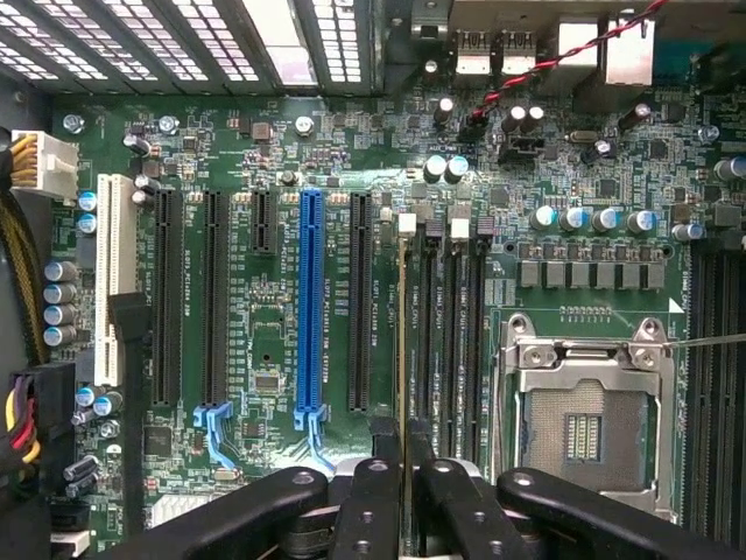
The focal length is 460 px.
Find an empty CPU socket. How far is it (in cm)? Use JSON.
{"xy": [590, 426], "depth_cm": 19.3}
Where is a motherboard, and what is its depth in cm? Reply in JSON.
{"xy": [268, 291], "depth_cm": 19.8}
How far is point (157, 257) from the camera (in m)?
0.19
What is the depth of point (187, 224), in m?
0.20
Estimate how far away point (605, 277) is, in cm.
18.8
